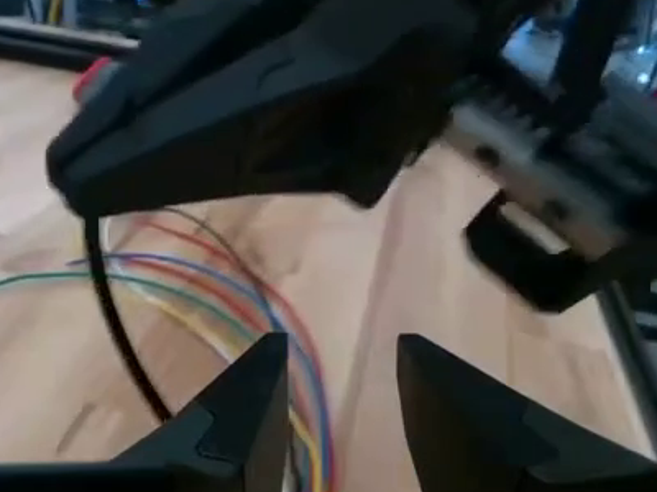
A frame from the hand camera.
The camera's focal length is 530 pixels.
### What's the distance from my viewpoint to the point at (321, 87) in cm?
11.8 centimetres.

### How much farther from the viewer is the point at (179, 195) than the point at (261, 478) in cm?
4.0 centimetres.

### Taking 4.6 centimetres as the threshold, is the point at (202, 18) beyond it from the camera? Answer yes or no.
Yes.

